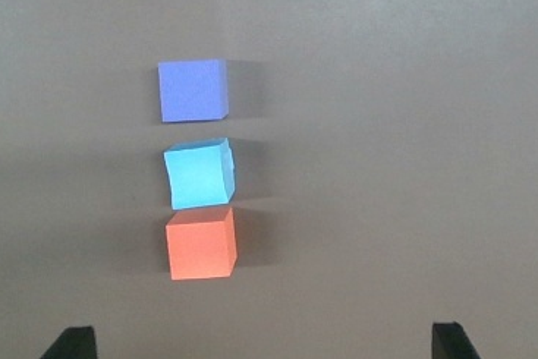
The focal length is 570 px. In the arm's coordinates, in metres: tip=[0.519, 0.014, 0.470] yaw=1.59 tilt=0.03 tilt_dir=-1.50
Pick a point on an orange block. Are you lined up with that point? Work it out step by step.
Orange block: at (200, 235)
Going straight down, the gripper lands at: (303, 131)
Offset right in the image ≈ -0.107 m
Offset up in the image ≈ -0.100 m
Image right, in the arm's axes = (cos(yaw), sin(yaw)) = (cos(1.59), sin(1.59)) = (-0.019, 1.000)
Image up, in the arm's axes = (-sin(yaw), cos(yaw)) = (-1.000, -0.019)
Move = offset right × image right + offset up × image up = -0.107 × (-0.019, 1.000) + (-0.100) × (-1.000, -0.019) = (0.102, -0.105) m
Target = tip + move = (0.519, 0.014) + (0.102, -0.105) = (0.621, -0.091) m
Length of the move = √(0.102² + (-0.105)²) = 0.146 m
Lined up (within 0.02 m)? 0.146 ≥ 0.02, so no
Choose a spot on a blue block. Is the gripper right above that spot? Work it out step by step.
Blue block: at (200, 166)
Going straight down, the gripper lands at: (303, 131)
Offset right in the image ≈ -0.108 m
Offset up in the image ≈ -0.029 m
Image right, in the arm's axes = (cos(yaw), sin(yaw)) = (cos(1.59), sin(1.59)) = (-0.019, 1.000)
Image up, in the arm's axes = (-sin(yaw), cos(yaw)) = (-1.000, -0.019)
Move = offset right × image right + offset up × image up = -0.108 × (-0.019, 1.000) + (-0.029) × (-1.000, -0.019) = (0.031, -0.107) m
Target = tip + move = (0.519, 0.014) + (0.031, -0.107) = (0.550, -0.093) m
Length of the move = √(0.031² + (-0.107)²) = 0.111 m
Lined up (within 0.02 m)? 0.111 ≥ 0.02, so no
